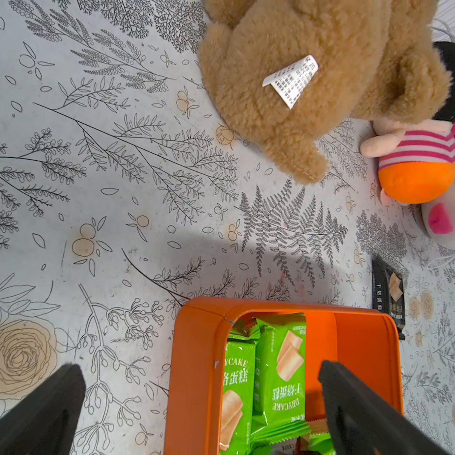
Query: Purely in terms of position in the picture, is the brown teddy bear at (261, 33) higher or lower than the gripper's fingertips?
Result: Higher
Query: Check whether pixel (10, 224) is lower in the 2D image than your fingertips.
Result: No
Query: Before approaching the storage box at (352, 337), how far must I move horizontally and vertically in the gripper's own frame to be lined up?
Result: Right by 154 mm / down by 115 mm
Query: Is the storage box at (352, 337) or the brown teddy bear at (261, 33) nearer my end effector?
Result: The brown teddy bear
